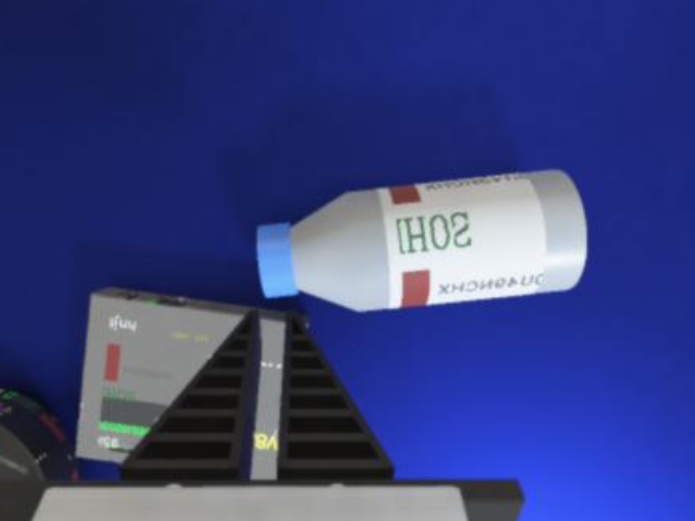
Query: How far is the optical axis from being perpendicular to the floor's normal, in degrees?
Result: 85
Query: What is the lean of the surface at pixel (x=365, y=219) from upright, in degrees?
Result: 57
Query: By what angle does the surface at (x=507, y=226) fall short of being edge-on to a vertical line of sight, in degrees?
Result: 78
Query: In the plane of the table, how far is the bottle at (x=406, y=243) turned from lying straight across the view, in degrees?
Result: 6
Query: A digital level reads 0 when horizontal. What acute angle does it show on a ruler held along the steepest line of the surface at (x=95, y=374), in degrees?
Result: 0
